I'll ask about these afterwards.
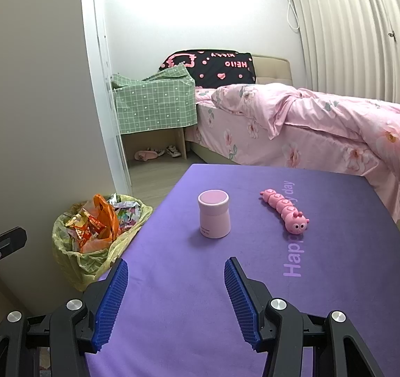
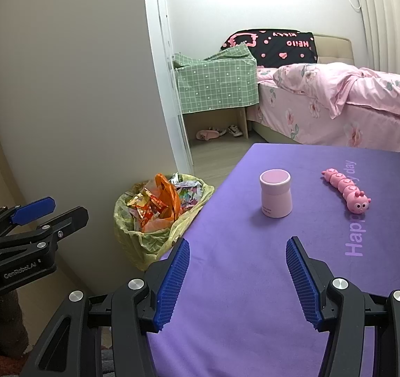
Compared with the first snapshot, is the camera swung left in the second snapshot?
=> Yes
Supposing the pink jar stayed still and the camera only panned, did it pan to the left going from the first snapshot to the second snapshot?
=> Yes
